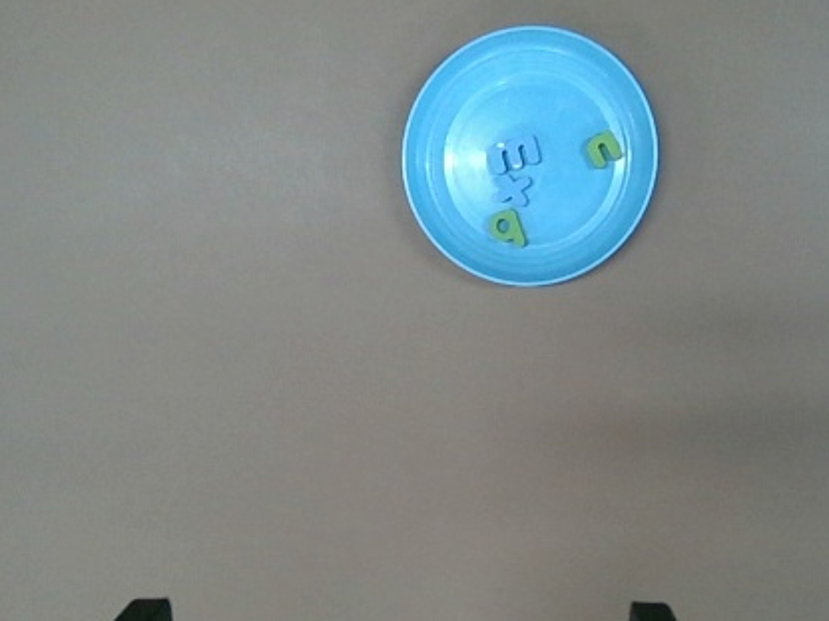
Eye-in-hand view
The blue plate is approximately 0.200 m in width.
